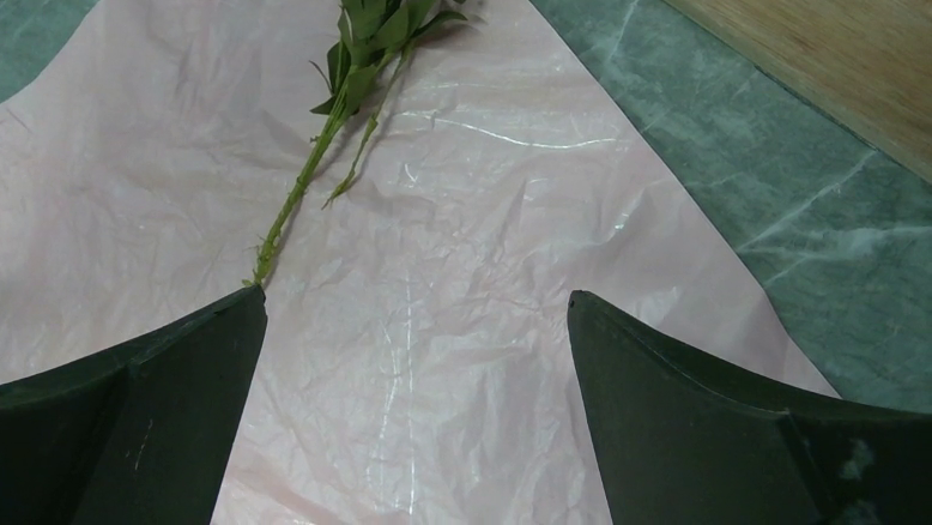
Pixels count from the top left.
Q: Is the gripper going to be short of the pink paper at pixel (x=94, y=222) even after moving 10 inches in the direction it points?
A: No.
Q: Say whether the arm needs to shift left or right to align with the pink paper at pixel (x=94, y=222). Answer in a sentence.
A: The answer is left.
